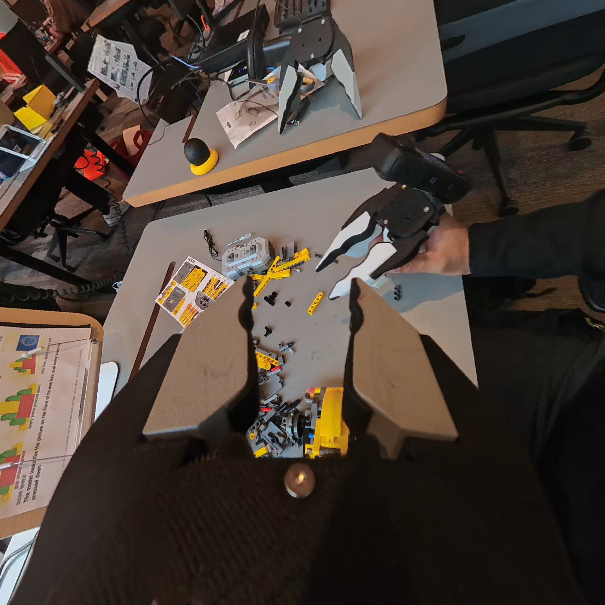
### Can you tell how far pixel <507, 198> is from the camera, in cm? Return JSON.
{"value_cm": 99.9}

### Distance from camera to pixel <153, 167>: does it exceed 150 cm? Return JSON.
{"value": false}

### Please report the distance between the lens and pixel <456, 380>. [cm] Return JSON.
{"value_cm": 7.5}

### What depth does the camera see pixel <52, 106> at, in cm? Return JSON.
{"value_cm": 162.1}

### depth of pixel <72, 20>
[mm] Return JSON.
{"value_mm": 3136}

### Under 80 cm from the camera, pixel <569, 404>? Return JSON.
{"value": true}

